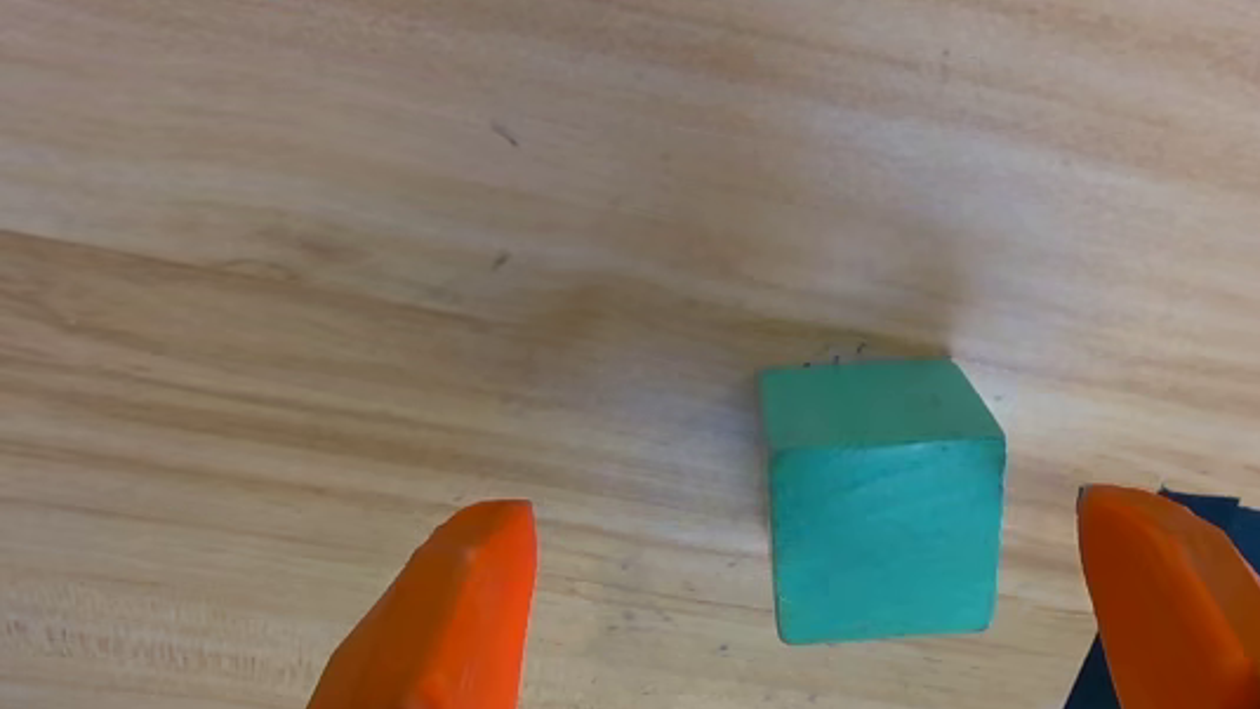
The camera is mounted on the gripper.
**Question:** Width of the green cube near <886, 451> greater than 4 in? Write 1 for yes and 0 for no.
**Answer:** 0

